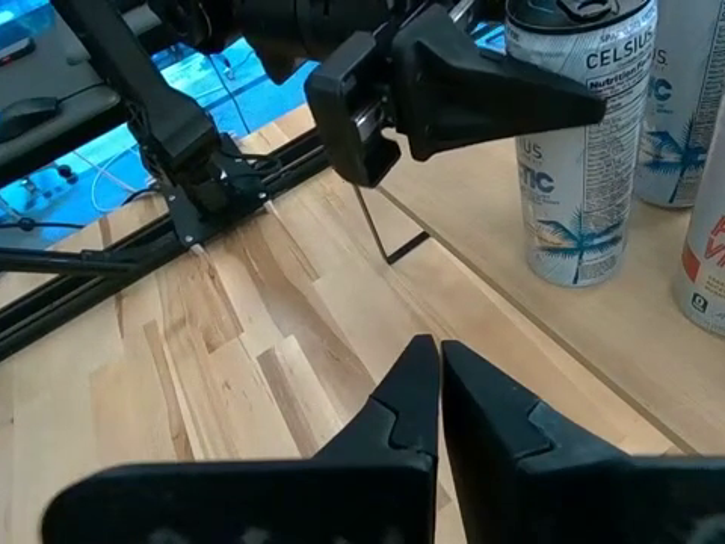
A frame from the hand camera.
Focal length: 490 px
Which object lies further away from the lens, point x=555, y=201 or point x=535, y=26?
point x=555, y=201
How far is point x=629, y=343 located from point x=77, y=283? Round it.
26 in
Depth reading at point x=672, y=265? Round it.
10 in
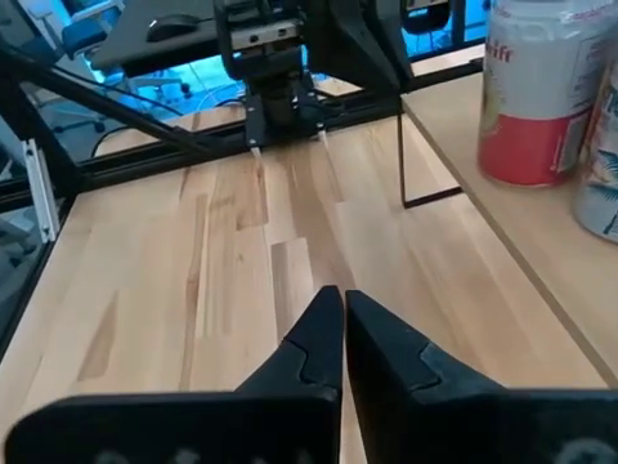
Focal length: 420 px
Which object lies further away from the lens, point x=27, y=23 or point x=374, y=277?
point x=27, y=23
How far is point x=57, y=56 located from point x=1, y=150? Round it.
70 in
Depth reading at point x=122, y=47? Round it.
40 in
